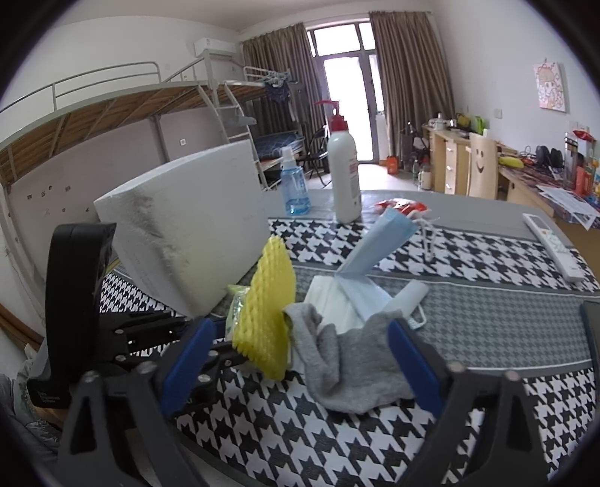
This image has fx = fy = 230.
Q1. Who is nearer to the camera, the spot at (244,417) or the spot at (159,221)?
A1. the spot at (244,417)

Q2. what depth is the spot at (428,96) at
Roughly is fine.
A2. 244 cm

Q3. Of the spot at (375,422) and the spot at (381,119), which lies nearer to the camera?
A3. the spot at (375,422)

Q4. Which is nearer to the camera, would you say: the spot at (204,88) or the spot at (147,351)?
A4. the spot at (147,351)

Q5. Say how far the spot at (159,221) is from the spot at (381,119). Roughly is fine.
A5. 393 cm

